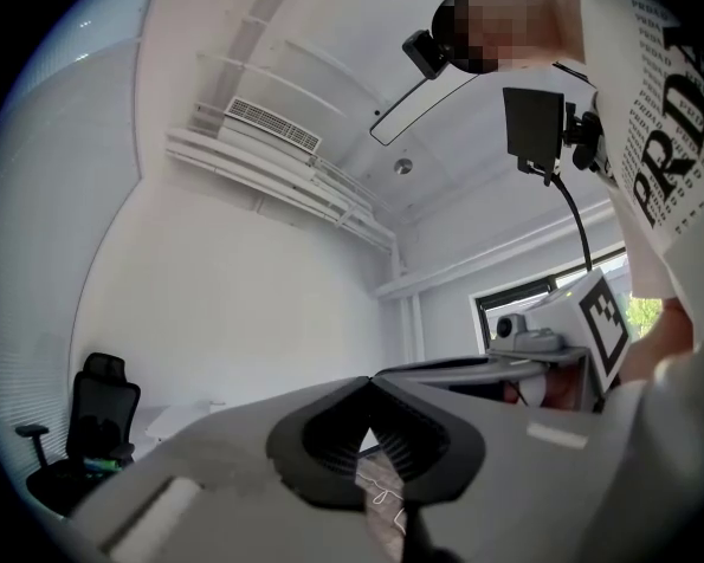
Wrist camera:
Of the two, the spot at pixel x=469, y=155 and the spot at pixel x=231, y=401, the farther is the spot at pixel x=469, y=155.
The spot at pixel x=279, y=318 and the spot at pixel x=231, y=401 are 0.92 meters apart.
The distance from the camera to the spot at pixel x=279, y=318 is 1.77 meters.
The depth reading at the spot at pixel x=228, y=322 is 1.47 meters.
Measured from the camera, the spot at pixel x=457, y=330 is 1.92 meters away.
